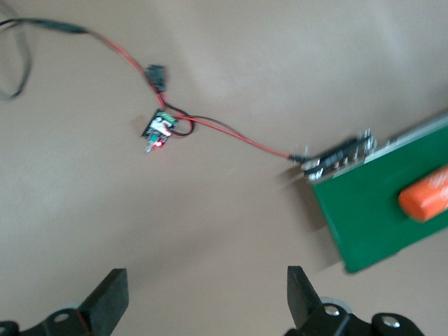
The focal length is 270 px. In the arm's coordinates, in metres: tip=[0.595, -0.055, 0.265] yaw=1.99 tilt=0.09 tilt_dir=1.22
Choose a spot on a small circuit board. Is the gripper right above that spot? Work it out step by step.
Small circuit board: pixel (159, 128)
Going straight down, the gripper lands at: (207, 184)
Error right in the image ~ -0.069 m
Error up in the image ~ 0.088 m
Image right, in the arm's axes = (cos(yaw), sin(yaw)) = (cos(1.99), sin(1.99)) = (-0.407, 0.913)
Image up, in the arm's axes = (-sin(yaw), cos(yaw)) = (-0.913, -0.407)
Move = error right * image right + error up * image up = -0.069 * (-0.407, 0.913) + 0.088 * (-0.913, -0.407) = (-0.052, -0.099) m
Target = tip + move = (0.595, -0.055) + (-0.052, -0.099) = (0.543, -0.154) m
Length of the move = sqrt((-0.052)**2 + (-0.099)**2) = 0.112 m
Lined up (within 0.02 m)? 0.112 >= 0.02, so no
